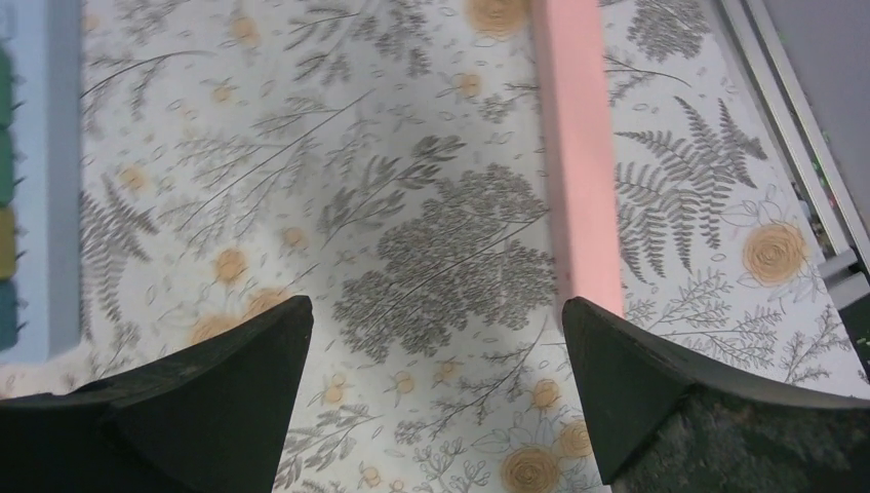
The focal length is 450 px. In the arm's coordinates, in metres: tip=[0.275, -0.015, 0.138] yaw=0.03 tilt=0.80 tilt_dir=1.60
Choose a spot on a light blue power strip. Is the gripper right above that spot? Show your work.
Light blue power strip: at (40, 23)
Going straight down, the gripper lands at: (438, 265)
Gap right in the picture ≈ -0.223 m
Gap up in the picture ≈ 0.140 m
Picture right, in the arm's axes = (cos(yaw), sin(yaw)) = (cos(0.03), sin(0.03)) = (1.000, 0.030)
Picture up, in the arm's axes = (-sin(yaw), cos(yaw)) = (-0.030, 1.000)
Move = gap right × picture right + gap up × picture up = -0.223 × (1.000, 0.030) + 0.140 × (-0.030, 1.000) = (-0.227, 0.133) m
Target = tip + move = (0.275, -0.015) + (-0.227, 0.133) = (0.048, 0.118) m
Length of the move = √((-0.227)² + 0.133²) = 0.263 m
Lined up (within 0.02 m)? 0.263 ≥ 0.02, so no
